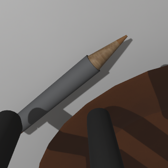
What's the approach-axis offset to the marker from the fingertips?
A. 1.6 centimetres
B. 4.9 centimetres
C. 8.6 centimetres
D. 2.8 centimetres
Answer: A. 1.6 centimetres
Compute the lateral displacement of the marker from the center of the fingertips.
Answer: 0.8 centimetres right
